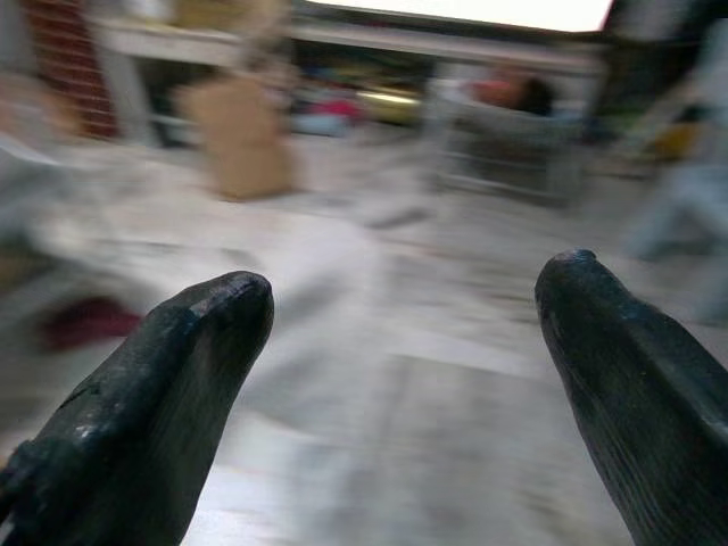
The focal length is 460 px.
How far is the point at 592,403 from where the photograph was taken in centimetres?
7.9

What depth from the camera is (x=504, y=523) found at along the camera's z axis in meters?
0.778

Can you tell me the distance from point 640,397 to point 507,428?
89.4 centimetres

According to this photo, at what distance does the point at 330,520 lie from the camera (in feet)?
2.523

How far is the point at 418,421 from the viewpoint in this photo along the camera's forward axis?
0.880m

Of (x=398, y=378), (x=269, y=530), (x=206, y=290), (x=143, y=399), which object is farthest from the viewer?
(x=398, y=378)

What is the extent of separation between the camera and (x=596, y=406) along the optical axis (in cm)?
7.7

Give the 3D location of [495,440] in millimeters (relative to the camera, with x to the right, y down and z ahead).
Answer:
(246, 325, 861)

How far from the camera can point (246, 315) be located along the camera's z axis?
89 mm

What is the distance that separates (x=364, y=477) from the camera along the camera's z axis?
2.662ft

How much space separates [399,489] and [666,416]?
82.7 centimetres

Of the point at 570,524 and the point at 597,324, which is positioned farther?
the point at 570,524

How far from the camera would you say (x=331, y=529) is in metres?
0.760

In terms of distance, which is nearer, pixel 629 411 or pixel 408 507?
pixel 629 411

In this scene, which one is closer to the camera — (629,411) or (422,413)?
(629,411)

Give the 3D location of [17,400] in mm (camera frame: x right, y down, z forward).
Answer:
(-656, 252, 867)

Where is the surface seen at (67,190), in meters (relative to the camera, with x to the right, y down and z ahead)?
(-0.538, -0.140, 0.831)

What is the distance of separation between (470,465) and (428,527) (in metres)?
0.130

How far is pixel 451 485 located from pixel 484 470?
67 millimetres

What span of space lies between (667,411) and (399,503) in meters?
0.825

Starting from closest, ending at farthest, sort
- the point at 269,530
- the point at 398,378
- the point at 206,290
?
1. the point at 206,290
2. the point at 269,530
3. the point at 398,378

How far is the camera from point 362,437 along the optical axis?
2.809 feet
